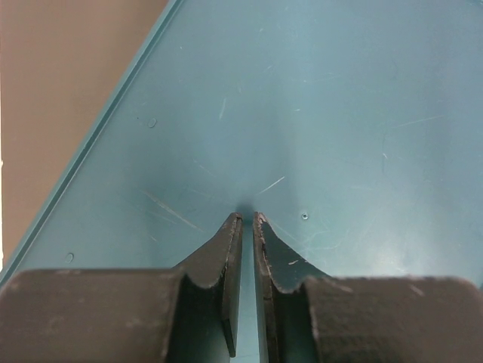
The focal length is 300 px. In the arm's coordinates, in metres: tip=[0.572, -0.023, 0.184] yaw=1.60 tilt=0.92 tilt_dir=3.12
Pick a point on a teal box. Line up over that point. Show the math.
Teal box: pixel (339, 113)
Where the gripper would land: (246, 219)
Offset right in the picture ~ 0.050 m
Offset up in the picture ~ 0.056 m
Picture right, in the arm's axes = (cos(yaw), sin(yaw)) = (cos(1.60), sin(1.60)) = (-0.029, 1.000)
Picture up, in the arm's axes = (-sin(yaw), cos(yaw)) = (-1.000, -0.029)
Move = offset right * picture right + offset up * picture up = 0.050 * (-0.029, 1.000) + 0.056 * (-1.000, -0.029) = (-0.057, 0.048) m
New position = tip + move = (0.572, -0.023) + (-0.057, 0.048) = (0.515, 0.025) m
Distance to move = sqrt((-0.057)**2 + 0.048**2) = 0.075 m
Lined up before moving (within 0.02 m)? 0.075 >= 0.02, so no
